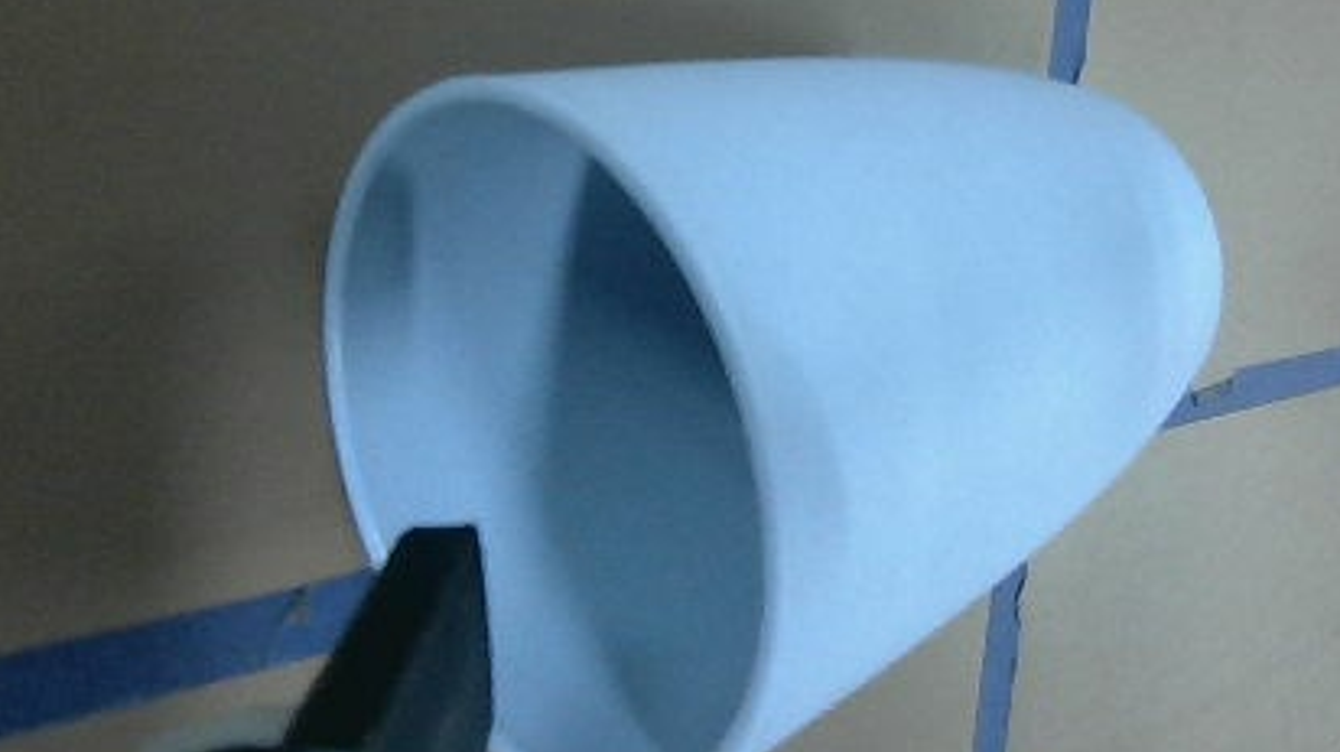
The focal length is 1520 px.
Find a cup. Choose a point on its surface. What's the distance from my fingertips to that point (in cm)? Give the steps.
Where the fingertips would meet: at (939, 552), depth ≈ 15.9 cm
Cup: at (762, 349), depth ≈ 14.1 cm
Ahead = object depth - fingertip depth = 14.1 - 15.9 = -1.8 cm
Right of the fingertips ≈ -1.8 cm
Down from the fingertips ≈ -2.3 cm
Straight-line distance = sqrt(ahead^2 + right^2 + down^2) = sqrt((-1.8)^2 + (-1.8)^2 + (-2.3)^2) = 3.4 cm
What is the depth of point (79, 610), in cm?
17.4
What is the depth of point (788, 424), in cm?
14.1
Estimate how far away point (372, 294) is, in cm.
18.7
